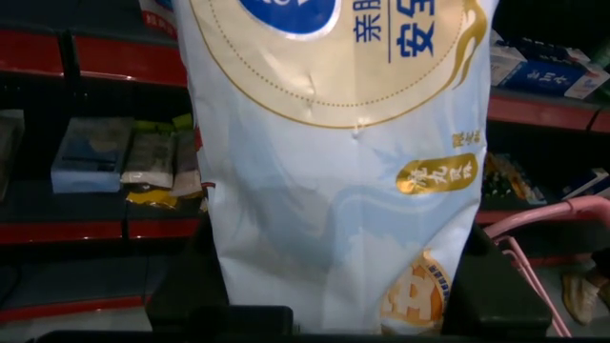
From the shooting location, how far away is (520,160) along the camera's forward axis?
1113mm

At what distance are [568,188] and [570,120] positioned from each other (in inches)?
22.65

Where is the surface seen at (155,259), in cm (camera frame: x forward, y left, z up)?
(98.8, 46.0, -27.7)

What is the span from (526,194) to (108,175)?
1.196m

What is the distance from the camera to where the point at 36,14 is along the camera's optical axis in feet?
1.064

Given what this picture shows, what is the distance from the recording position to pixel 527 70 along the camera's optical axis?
0.517 m

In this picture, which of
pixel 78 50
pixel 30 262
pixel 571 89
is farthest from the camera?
pixel 30 262

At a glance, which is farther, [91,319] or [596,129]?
[91,319]

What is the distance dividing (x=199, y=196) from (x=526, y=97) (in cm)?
65.8

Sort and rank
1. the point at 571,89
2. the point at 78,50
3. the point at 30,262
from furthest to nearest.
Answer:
the point at 30,262
the point at 571,89
the point at 78,50

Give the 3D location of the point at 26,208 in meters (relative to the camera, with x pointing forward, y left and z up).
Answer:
(0.610, 0.536, -0.071)

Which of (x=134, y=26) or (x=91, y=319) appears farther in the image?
(x=91, y=319)

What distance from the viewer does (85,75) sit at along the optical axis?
0.341 m

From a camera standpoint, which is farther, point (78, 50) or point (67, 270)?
point (67, 270)

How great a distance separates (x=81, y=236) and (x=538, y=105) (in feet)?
2.994

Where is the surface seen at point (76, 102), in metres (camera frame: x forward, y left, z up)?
(0.725, 0.522, 0.161)

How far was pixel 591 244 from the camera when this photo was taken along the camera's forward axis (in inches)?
57.31

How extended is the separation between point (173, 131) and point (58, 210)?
0.289 meters

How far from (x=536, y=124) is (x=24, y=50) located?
757mm

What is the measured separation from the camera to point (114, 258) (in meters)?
0.957

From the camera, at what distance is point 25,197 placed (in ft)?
2.026

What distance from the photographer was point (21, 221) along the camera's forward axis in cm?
59.8

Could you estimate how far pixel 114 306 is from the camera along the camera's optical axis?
36.54 inches
